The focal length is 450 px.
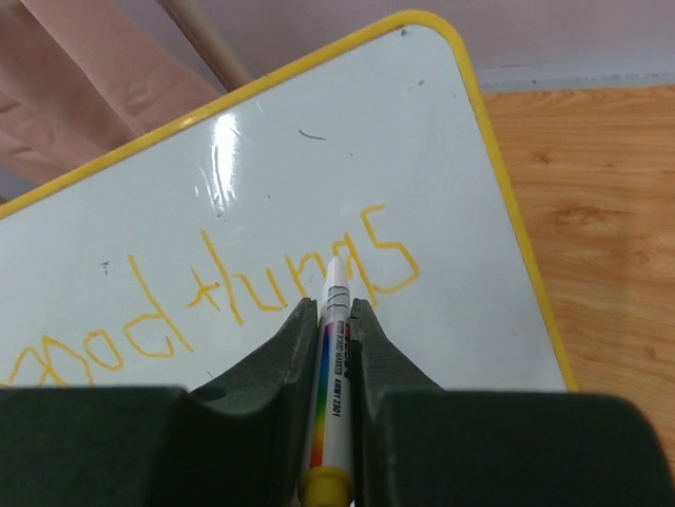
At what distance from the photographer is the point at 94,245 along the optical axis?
24.6 cm

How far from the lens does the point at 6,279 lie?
0.842ft

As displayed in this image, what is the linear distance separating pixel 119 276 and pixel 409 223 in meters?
0.159

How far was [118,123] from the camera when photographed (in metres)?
0.342

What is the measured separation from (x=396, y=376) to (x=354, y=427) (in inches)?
0.51

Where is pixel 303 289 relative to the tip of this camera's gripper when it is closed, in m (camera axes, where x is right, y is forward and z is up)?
(-0.018, 0.095, -0.001)

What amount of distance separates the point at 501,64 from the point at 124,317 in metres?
0.436

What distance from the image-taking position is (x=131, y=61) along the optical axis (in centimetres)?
24.5

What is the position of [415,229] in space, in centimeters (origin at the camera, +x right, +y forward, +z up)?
(3.9, 22.8, 1.2)

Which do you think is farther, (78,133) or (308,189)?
(78,133)

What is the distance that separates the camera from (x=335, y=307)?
138mm

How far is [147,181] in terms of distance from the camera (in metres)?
0.233

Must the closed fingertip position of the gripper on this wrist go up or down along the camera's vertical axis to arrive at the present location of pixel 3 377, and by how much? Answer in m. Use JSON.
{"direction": "down", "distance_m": 0.056}

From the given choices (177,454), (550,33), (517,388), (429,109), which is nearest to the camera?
(177,454)

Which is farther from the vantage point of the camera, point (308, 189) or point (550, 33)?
point (550, 33)

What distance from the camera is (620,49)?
414 millimetres

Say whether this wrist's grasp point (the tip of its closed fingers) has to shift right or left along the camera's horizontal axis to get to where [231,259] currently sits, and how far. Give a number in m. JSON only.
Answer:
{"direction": "left", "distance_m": 0.056}

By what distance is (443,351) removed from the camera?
0.249 meters

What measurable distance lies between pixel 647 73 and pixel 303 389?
48.4cm

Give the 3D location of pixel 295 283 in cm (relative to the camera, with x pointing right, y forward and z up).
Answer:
(-2.2, 24.4, -1.6)

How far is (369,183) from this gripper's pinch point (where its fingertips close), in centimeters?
9.2

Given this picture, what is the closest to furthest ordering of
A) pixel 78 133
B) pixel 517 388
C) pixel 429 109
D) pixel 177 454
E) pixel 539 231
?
pixel 177 454 → pixel 429 109 → pixel 517 388 → pixel 78 133 → pixel 539 231

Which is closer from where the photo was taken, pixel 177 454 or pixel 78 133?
pixel 177 454

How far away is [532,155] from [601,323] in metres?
0.174

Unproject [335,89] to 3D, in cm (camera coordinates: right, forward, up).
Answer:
(-0.1, 21.1, 7.6)

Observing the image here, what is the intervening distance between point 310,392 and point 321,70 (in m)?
0.158

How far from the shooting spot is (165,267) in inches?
9.73
